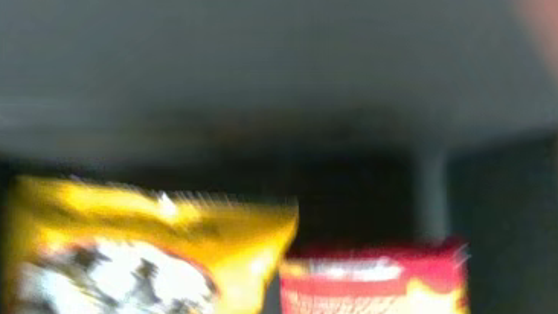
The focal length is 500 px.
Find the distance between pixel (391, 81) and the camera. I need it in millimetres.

159

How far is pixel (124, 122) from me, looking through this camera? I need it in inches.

5.3

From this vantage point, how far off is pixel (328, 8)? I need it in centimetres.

17.4

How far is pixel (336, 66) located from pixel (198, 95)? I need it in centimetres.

4.5

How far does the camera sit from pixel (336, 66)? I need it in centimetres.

15.8

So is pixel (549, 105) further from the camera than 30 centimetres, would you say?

no

